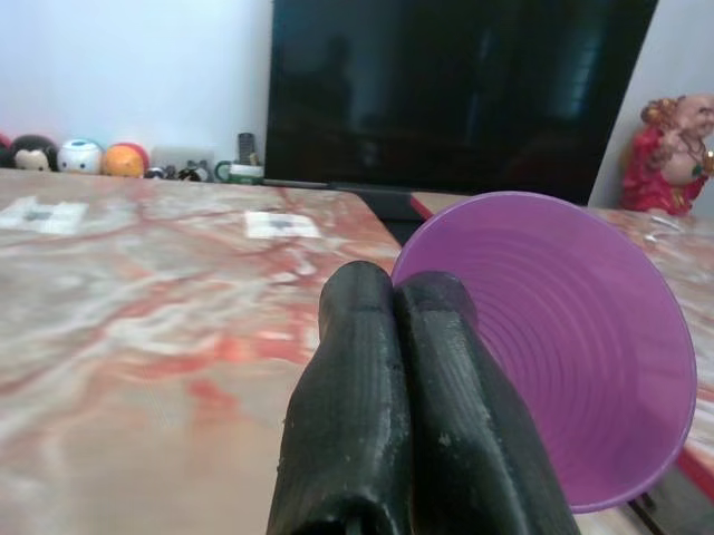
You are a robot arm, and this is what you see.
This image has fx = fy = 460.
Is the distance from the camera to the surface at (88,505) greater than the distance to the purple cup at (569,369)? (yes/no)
Yes.
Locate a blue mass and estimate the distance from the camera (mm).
Not found.
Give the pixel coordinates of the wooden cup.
Not visible.
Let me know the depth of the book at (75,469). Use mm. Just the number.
Book not visible.
